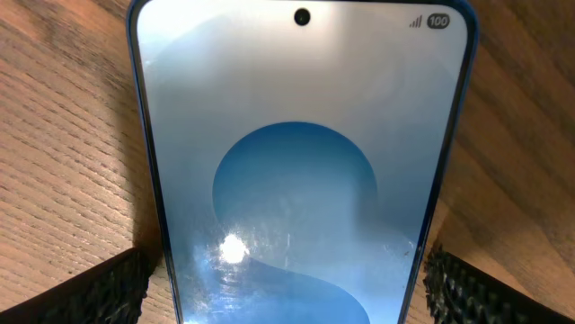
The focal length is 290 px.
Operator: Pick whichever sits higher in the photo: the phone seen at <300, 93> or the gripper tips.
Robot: The phone seen at <300, 93>
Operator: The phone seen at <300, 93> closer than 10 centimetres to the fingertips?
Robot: Yes
